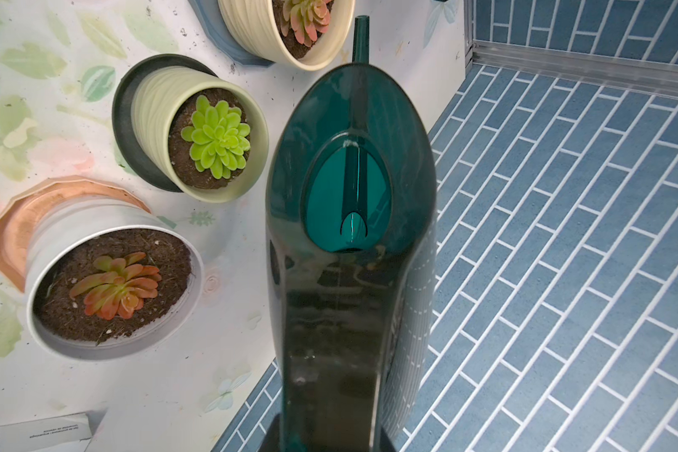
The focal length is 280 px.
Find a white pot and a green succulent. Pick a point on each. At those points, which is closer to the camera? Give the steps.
White pot: at (85, 218), depth ≈ 22.3 cm
Green succulent: at (217, 132), depth ≈ 25.9 cm
Depths: 22.3 < 25.9
Answer: white pot
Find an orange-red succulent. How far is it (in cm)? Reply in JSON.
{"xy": [118, 288], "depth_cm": 25.0}
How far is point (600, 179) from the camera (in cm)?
54.5
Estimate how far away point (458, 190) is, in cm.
65.9
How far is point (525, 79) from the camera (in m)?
0.658
